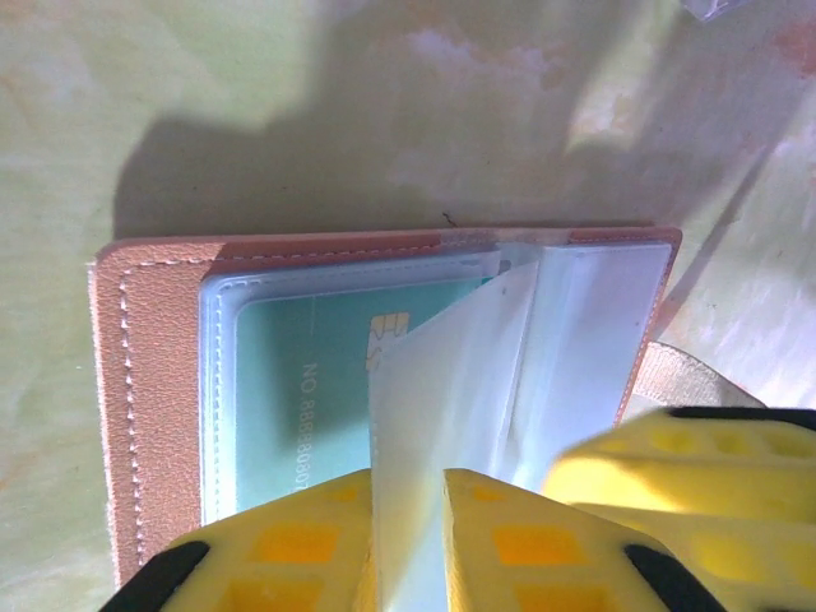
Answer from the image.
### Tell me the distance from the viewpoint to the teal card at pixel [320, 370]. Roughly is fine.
9 centimetres

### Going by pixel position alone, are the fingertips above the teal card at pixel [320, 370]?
No

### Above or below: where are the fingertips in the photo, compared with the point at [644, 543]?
Above

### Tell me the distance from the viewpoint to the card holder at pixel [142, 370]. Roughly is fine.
7 centimetres

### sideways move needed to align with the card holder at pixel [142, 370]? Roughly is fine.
Left: 4 centimetres

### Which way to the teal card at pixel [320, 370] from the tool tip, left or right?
Left

